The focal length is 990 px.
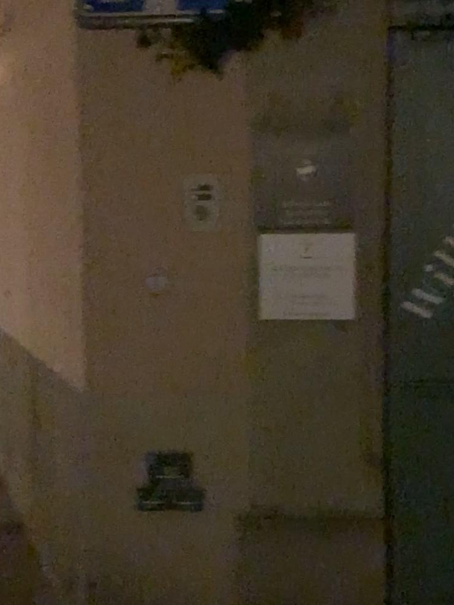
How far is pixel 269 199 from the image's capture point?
10.3 feet

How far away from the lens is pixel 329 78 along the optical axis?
3.09 m

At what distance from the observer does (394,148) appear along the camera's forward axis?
121 inches

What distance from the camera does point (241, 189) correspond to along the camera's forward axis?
10.3ft

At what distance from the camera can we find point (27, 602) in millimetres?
3789

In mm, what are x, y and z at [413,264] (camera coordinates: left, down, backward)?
(-589, -121, -3109)

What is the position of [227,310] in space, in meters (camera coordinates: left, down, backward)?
(0.00, 0.03, -3.22)

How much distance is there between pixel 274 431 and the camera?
10.6ft

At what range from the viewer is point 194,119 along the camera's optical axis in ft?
10.5

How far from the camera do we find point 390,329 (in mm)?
3139

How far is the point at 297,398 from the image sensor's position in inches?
125
